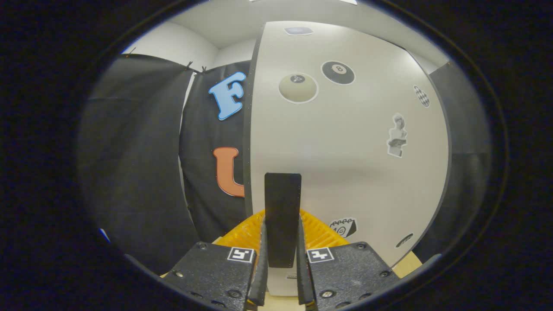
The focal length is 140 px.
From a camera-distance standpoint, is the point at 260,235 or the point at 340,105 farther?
the point at 340,105

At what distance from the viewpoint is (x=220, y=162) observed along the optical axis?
0.768 meters

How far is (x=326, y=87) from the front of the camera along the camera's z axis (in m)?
0.173

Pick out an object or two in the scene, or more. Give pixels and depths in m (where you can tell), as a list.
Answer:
- round cream ball (298, 87): 0.175 m
- grey figure cut-out (397, 135)
- black eight-ball (338, 72): 0.170 m

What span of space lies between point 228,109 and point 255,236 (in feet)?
2.779

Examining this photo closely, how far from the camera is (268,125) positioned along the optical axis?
17.8cm

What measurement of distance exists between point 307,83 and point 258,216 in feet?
0.693

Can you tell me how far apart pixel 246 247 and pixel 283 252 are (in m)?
0.070

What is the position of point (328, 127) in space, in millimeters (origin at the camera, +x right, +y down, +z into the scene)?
(63, -44, 174)

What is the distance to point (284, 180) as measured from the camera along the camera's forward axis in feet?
0.442

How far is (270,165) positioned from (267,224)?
0.271 feet

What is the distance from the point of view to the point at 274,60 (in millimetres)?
177

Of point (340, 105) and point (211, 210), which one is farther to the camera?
point (211, 210)

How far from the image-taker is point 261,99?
18.0 cm

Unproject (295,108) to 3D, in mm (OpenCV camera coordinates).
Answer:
(20, -74, 176)

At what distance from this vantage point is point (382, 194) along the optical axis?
16.9 centimetres

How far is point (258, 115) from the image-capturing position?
0.590 ft
